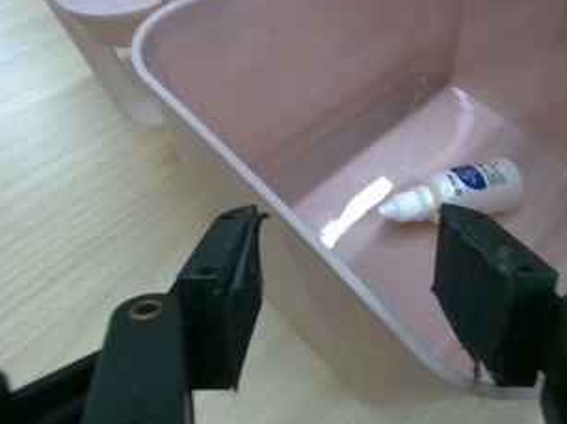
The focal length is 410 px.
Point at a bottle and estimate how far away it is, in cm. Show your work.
Position in the image: (480, 186)
Endpoints: (378, 210), (521, 179)
Size in the image = sqrt((521 - 378)**2 + (210 - 179)**2) = 146 px
Physical size ~ 8.6 cm
Depth = focal length * physical size / size in the image = 410 * 8.6 / 146 = 24.2 cm
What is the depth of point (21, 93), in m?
0.279
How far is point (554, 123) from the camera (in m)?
0.264
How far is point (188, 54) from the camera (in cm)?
15.3
